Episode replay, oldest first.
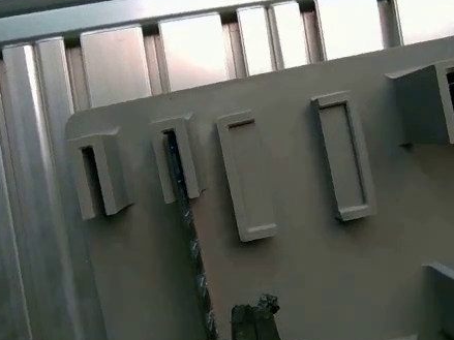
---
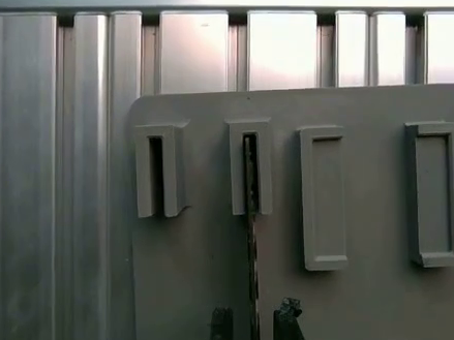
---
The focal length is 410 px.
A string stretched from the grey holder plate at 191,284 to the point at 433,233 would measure 104 mm.
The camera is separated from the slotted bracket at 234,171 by 163 mm.
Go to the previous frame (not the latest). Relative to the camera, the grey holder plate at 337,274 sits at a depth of 204 mm.
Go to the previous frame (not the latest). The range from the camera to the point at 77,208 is 204 mm.
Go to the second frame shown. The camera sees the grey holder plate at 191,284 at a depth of 184 mm.
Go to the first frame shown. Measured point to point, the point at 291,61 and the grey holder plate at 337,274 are 107 mm apart.
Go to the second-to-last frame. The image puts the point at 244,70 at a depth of 204 mm.
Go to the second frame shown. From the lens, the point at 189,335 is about 186 mm away.
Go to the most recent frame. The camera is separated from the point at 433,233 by 171 mm.
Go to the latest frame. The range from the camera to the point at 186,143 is 179 mm.
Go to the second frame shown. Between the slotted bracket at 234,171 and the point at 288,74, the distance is 53 mm.
